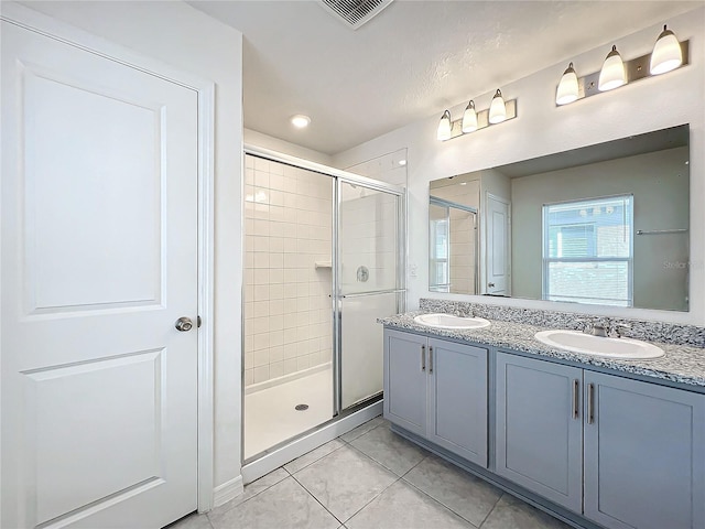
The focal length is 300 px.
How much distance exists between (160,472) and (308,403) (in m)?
1.39

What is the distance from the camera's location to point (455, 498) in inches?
62.5

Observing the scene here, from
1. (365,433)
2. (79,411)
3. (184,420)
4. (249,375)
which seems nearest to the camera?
(79,411)

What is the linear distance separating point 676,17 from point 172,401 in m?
2.96

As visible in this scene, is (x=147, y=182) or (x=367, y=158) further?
(x=367, y=158)

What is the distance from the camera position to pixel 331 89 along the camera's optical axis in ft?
6.81

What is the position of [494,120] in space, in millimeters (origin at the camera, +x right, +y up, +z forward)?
(926, 941, 1993)

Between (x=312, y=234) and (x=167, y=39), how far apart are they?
209 cm

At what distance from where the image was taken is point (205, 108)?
58.1 inches

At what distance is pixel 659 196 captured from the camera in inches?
59.8

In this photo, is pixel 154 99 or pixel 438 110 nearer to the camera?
pixel 154 99

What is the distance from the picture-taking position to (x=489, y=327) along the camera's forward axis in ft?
6.06

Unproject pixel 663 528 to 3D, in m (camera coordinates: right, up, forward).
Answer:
(1.17, -0.99, 1.15)

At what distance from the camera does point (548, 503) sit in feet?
4.85

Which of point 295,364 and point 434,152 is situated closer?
point 434,152

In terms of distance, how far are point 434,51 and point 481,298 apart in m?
1.58

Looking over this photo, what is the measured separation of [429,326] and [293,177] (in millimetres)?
2070

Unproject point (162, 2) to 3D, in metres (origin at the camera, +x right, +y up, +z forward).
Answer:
(-0.84, 1.16, 1.35)

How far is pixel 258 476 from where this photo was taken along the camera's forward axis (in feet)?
5.69

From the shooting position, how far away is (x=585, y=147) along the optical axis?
1718 mm

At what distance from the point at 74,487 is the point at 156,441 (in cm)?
28

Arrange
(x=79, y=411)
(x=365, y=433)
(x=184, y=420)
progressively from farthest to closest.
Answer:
(x=365, y=433), (x=184, y=420), (x=79, y=411)

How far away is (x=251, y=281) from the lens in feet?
9.25
